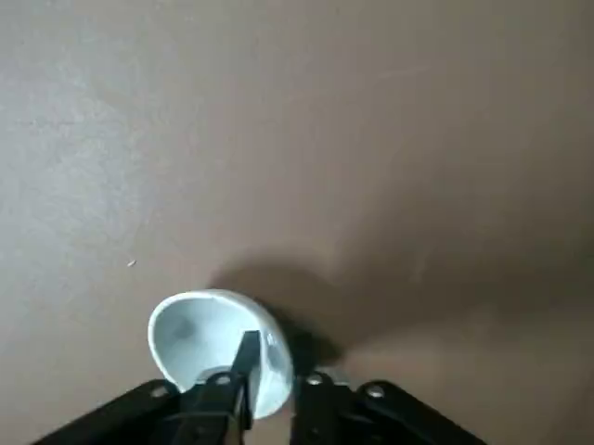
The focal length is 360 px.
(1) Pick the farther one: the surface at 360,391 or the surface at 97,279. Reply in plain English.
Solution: It's the surface at 97,279.
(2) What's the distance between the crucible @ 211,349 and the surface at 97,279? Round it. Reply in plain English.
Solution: Roughly 0.07 meters in a straight line.
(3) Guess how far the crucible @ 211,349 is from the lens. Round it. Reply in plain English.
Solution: 0.16 meters.
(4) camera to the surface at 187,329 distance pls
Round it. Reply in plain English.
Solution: The surface at 187,329 sits about 0.15 meters away.
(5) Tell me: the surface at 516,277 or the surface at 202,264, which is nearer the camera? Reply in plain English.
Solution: The surface at 516,277 is nearer.
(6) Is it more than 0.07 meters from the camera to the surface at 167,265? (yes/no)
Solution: yes
